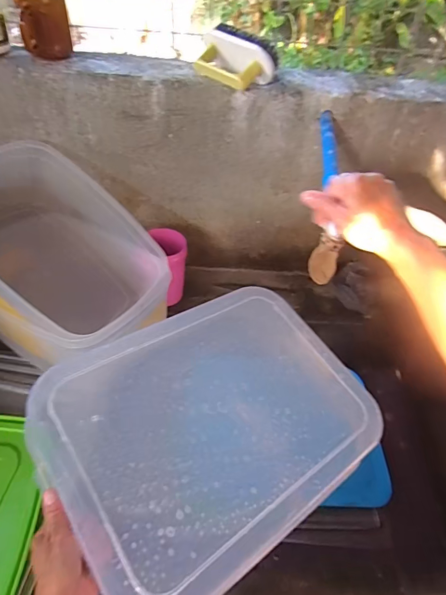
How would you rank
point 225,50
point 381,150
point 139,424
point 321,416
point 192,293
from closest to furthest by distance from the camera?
point 139,424
point 321,416
point 225,50
point 381,150
point 192,293

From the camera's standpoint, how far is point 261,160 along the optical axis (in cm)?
67.7

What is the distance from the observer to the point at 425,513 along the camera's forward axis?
73.1 cm

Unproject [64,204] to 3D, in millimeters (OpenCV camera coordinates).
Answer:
(-306, -180, 743)

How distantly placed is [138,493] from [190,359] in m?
0.159

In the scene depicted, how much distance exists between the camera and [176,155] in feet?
2.203

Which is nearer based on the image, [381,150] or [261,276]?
[381,150]

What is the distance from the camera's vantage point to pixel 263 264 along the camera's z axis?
0.860 meters

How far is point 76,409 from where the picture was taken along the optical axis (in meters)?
0.405

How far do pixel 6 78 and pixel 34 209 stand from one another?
0.216m

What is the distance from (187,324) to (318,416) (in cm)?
20.4

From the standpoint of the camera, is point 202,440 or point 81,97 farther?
point 81,97

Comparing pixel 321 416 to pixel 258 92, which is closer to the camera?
pixel 321 416

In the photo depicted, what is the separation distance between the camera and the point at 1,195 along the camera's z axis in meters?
0.653

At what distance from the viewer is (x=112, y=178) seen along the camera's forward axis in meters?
0.712

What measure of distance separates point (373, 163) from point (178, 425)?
0.536m

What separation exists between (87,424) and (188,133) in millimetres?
478

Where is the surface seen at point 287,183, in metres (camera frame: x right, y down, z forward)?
(0.121, -0.212, 0.719)

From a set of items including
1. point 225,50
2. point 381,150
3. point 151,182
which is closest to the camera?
point 225,50

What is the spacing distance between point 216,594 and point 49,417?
231mm

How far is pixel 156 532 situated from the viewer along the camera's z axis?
1.179 feet

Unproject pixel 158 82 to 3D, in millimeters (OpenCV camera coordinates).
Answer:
(-97, -325, 580)

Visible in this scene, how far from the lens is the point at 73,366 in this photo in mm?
430
